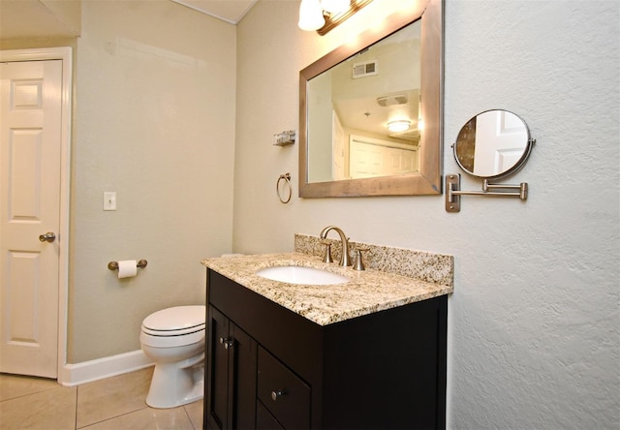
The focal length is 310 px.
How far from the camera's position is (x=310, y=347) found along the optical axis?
29.9 inches

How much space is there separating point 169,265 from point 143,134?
0.93 meters

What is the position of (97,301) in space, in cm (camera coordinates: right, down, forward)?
(-136, 55, 196)

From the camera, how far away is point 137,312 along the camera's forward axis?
2098 millimetres

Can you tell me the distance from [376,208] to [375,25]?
2.40 ft

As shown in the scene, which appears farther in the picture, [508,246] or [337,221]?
[337,221]

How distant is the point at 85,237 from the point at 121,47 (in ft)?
4.09

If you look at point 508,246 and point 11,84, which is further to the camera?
point 11,84

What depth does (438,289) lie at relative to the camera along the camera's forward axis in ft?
3.09

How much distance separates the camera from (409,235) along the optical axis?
1.11m

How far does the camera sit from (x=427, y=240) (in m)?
1.04

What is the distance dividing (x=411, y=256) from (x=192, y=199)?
1.75 meters

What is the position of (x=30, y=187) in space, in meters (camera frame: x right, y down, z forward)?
(-1.76, -0.17, 1.93)

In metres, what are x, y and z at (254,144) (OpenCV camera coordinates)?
(-0.39, -0.50, 2.17)

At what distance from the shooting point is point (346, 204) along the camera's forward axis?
1391 mm

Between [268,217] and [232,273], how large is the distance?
2.90ft

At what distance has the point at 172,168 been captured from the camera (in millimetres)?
2211

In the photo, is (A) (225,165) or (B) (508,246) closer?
(B) (508,246)

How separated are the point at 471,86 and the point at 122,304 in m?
2.29

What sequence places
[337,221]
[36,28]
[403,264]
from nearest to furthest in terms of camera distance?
1. [403,264]
2. [337,221]
3. [36,28]

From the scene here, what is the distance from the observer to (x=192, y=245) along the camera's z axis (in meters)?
2.30

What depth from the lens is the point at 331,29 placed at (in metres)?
1.47

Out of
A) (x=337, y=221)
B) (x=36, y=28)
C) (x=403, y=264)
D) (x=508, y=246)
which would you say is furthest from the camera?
(x=36, y=28)
